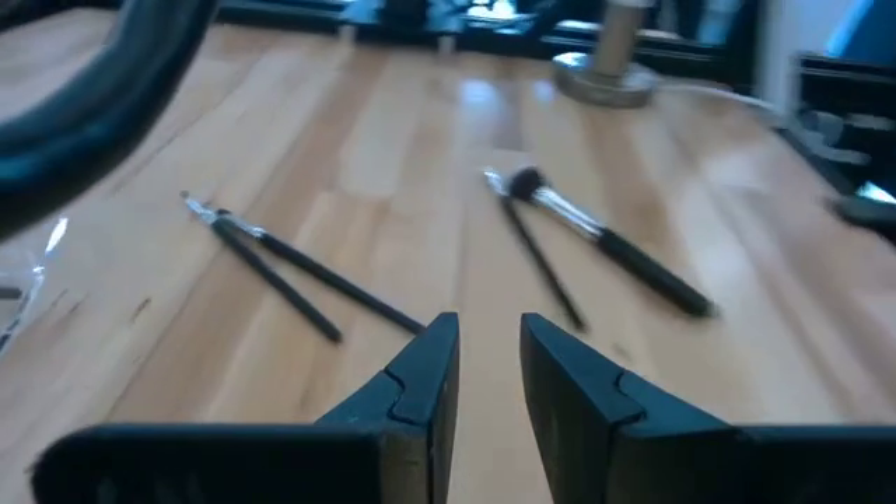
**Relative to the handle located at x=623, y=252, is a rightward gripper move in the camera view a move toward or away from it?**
Toward.

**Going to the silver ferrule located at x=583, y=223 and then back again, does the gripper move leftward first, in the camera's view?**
No.

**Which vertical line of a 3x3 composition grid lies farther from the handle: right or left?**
Left.

